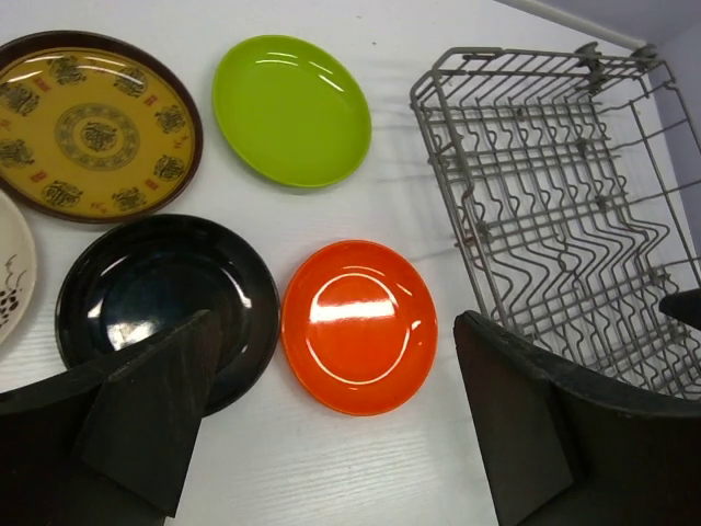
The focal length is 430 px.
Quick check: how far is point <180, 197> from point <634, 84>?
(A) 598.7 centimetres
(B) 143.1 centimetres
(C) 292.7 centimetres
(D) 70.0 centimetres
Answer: D
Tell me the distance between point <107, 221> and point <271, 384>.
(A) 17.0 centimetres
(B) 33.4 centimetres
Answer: A
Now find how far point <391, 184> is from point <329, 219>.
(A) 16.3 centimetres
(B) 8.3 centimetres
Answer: B
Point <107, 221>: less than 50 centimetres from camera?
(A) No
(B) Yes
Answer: B
